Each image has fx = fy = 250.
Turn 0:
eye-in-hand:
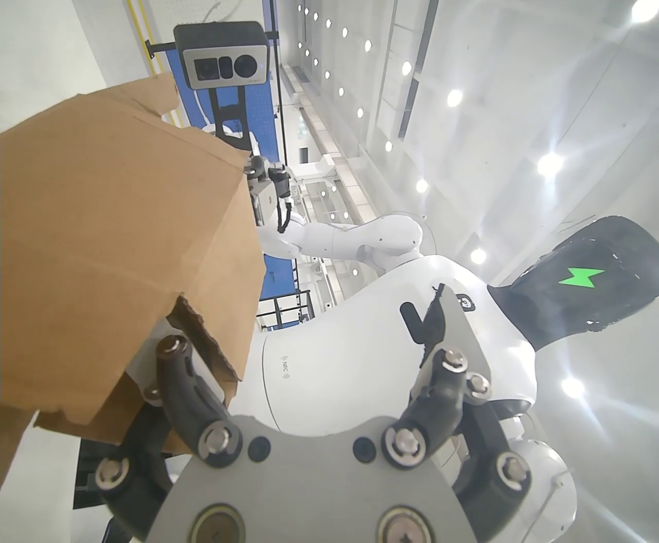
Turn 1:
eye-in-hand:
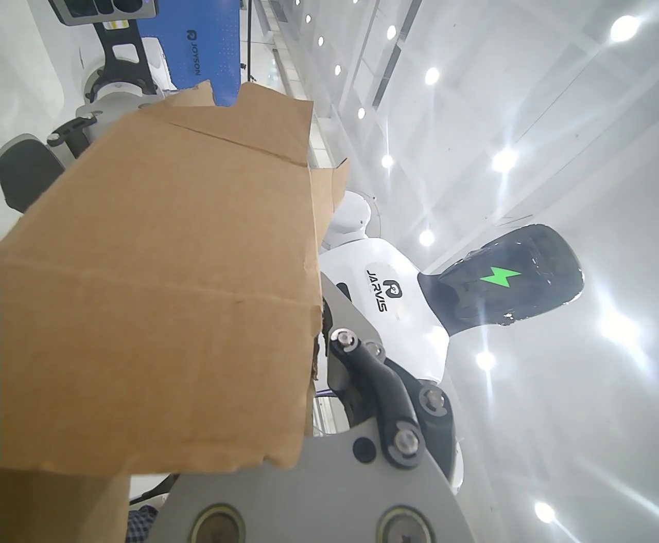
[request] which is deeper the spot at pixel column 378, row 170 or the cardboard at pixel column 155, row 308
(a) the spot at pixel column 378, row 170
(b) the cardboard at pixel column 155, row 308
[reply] a
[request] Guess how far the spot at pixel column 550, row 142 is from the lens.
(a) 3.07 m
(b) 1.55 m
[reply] a
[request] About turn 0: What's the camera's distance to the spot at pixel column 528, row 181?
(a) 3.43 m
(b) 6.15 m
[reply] a
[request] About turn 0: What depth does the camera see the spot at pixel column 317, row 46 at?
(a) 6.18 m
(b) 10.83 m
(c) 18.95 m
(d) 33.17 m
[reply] a
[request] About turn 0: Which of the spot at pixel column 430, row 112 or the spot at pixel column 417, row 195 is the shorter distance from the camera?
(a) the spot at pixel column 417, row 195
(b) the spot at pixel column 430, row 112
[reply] b
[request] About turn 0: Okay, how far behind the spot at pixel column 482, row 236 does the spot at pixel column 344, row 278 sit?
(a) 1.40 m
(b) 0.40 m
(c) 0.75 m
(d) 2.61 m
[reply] a
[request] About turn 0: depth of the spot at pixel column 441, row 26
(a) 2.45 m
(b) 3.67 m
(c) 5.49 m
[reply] b
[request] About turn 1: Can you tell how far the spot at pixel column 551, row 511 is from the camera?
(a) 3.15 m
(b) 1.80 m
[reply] a
